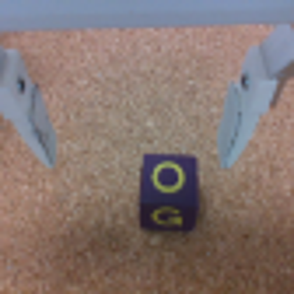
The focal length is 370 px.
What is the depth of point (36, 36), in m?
0.366
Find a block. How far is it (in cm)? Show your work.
Location: (166, 194)
Edges: (169, 155), (169, 229)
Span in pixels = 229 - 155 = 74 px
Actual span ~ 4.5 cm
Depth = focal length * actual span / span in pixels = 370 * 4.5 / 74 = 22.5 cm
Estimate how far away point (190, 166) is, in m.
0.226
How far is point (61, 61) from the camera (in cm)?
34.4
